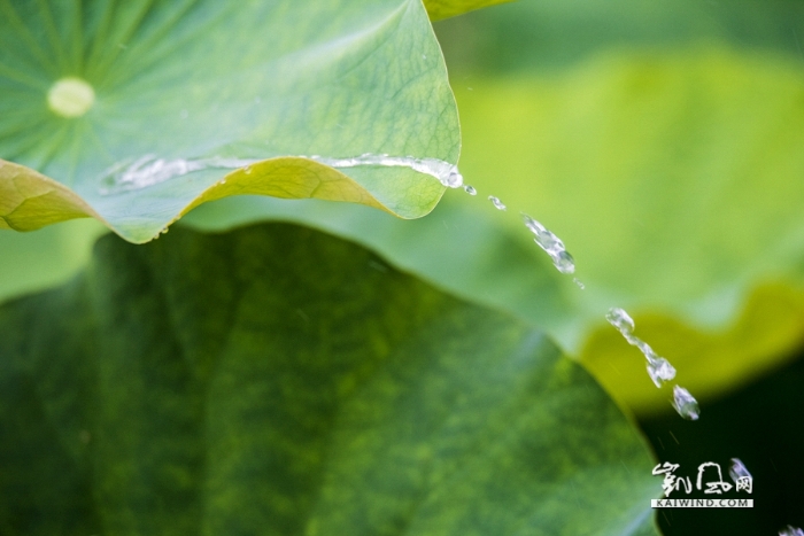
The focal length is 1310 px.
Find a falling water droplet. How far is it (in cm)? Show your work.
Pixel: (550, 245)
Edges: (523, 214), (573, 271)
Size in the image = √((573 − 523)² + (271 − 214)²) = 76 px
Actual size ≈ 3.4 cm
Distance from the camera = focal length × actual size ÷ size in the image = 1310 × 3.4 ÷ 76 = 58.6 cm
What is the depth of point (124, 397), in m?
0.561
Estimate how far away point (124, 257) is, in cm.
57.5
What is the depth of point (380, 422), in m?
0.567
